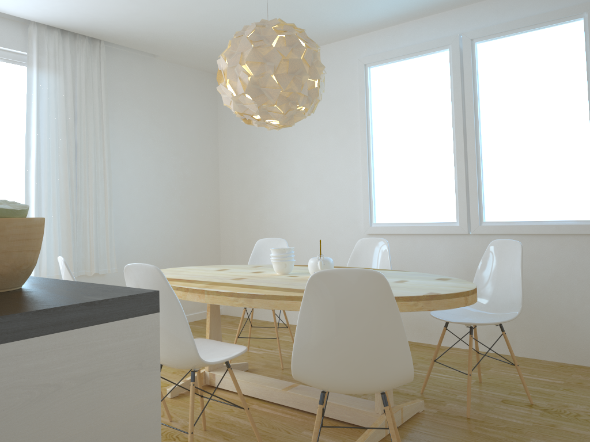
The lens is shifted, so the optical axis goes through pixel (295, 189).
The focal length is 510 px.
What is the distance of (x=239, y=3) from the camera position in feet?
12.7

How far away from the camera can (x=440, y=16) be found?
4.17 m

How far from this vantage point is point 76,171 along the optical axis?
435 centimetres

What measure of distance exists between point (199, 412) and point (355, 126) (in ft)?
9.15

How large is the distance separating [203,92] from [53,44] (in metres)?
1.71

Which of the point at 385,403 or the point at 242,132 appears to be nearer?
the point at 385,403

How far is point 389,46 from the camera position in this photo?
4.45 meters

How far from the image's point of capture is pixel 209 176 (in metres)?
5.63

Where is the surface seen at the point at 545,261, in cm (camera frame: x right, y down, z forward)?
(179, 52, 364)

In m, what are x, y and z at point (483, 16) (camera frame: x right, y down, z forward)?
(1.46, -1.33, 3.95)

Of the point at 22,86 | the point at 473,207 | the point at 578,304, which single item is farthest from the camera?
the point at 22,86

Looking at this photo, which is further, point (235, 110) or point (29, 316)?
point (235, 110)

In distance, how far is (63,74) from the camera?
169 inches

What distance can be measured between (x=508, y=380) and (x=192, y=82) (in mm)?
4111

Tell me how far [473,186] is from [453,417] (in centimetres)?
183

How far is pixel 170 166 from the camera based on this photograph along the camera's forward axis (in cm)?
523

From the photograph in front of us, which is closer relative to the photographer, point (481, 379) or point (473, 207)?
point (481, 379)

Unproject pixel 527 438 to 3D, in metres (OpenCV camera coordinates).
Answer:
(1.10, 1.18, 2.40)

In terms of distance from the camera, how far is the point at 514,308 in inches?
113

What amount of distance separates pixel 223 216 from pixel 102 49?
83.6 inches

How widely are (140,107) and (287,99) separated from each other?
8.72 ft

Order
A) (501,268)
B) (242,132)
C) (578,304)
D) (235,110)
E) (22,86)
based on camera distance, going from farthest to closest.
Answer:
(242,132), (22,86), (578,304), (501,268), (235,110)

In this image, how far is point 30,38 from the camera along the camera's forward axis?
4.15m
